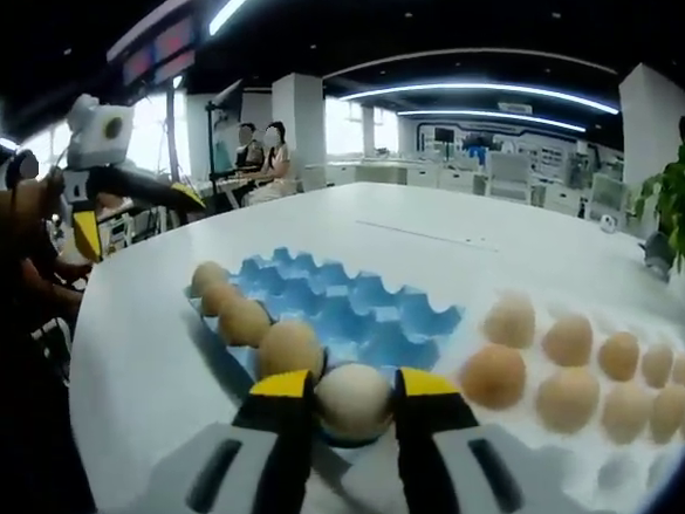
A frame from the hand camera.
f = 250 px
Operator: closer to camera: pixel x=282, y=286 or the blue egg tray at x=363, y=307?
Robot: the blue egg tray at x=363, y=307
Operator: Judge whether pixel x=430, y=81 lies more than 200 cm away from the camera. Write 1 for yes and 0 for no.
Robot: 1
Operator: what is the distance from camera to pixel x=395, y=81 minus the distance to pixel x=257, y=323
(Unit: centimetres)
Robot: 396.6 cm
Operator: distance camera pixel x=480, y=417
(Unit: centimetres)
Robot: 8.6 cm
Operator: Please tell me the depth of pixel x=303, y=118 as seen from the camera. (Unit: centimetres)
Robot: 385.6 cm
Operator: In this picture, how far from the camera is pixel x=522, y=383 in centimetres?
Robot: 8.9 cm
